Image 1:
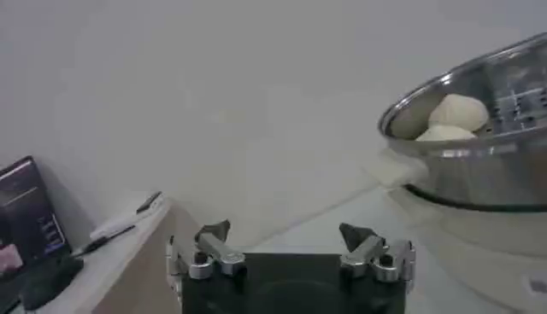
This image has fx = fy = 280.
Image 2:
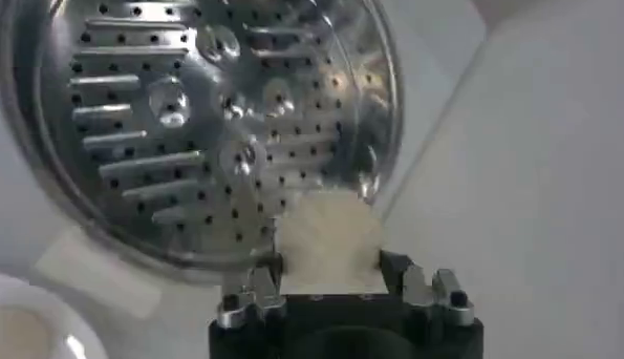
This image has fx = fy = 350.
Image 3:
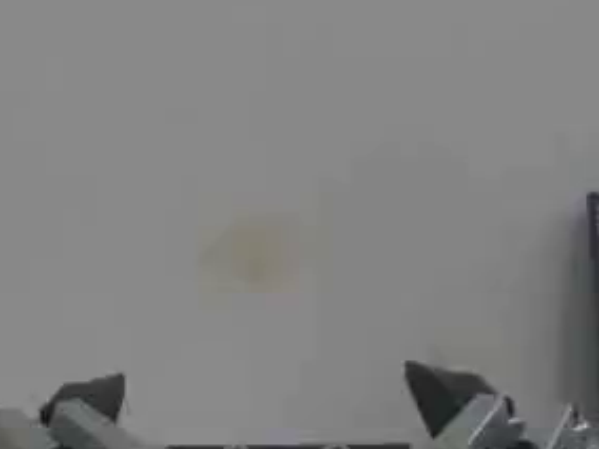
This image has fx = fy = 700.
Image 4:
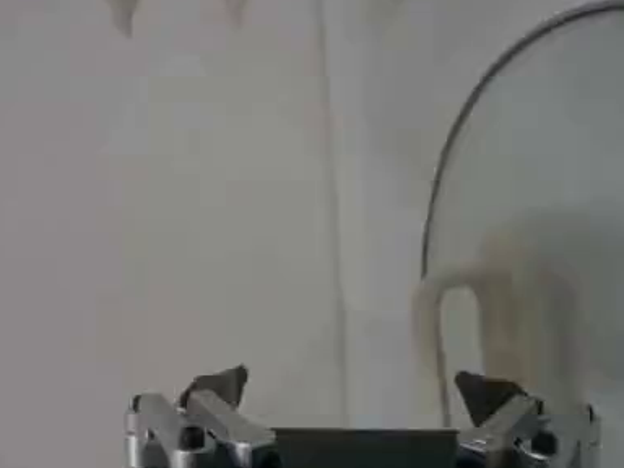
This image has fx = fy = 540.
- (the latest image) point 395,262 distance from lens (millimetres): 450
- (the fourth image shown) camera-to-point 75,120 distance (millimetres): 555
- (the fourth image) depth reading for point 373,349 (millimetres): 516
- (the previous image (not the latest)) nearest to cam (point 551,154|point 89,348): point 89,348
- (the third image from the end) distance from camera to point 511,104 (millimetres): 543
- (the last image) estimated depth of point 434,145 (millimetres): 370
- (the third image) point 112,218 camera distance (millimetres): 652
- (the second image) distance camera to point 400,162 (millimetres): 581
